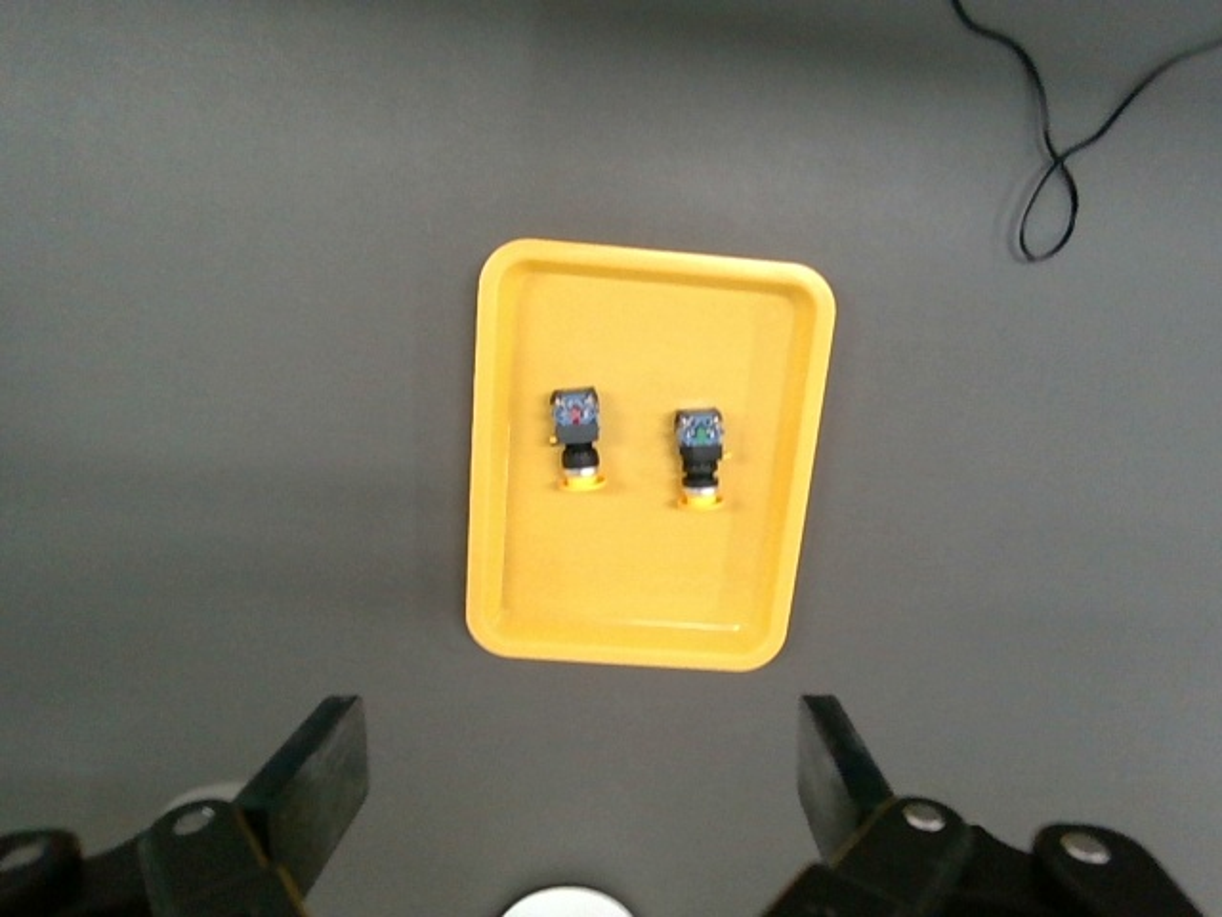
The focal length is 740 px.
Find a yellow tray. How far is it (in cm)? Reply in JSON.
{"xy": [608, 574], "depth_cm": 62.8}
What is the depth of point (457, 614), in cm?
63.6
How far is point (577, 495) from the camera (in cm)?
61.0
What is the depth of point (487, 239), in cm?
56.0
